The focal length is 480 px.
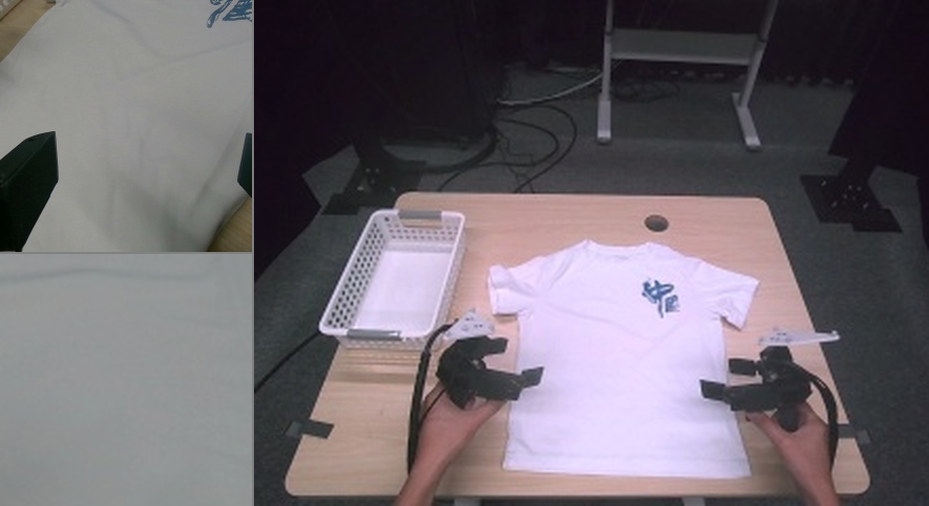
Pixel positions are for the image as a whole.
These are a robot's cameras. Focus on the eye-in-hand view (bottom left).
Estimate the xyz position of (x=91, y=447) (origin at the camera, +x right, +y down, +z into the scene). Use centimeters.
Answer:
(-1.4, 2.7, 18.8)

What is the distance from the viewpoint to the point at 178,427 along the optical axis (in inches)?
8.34

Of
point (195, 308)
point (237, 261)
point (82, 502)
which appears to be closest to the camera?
point (82, 502)

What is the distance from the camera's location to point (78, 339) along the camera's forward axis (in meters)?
0.225

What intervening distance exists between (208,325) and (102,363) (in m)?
0.075

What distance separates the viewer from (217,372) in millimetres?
246

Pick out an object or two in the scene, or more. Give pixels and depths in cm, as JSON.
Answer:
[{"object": "shirt", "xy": [127, 387], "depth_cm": 21.6}]

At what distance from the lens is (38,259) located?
0.831 feet

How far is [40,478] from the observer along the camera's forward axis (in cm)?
17.0

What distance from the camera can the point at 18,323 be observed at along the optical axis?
0.712 feet

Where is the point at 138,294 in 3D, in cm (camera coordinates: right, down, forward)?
(0.5, -4.5, 26.4)

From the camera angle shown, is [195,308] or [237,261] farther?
[237,261]

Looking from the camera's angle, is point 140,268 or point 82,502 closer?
point 82,502

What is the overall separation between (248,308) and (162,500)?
15.1cm

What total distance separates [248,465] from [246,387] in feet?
0.155

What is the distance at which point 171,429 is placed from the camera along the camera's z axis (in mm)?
209

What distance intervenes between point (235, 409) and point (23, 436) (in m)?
0.104

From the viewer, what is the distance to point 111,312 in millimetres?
246
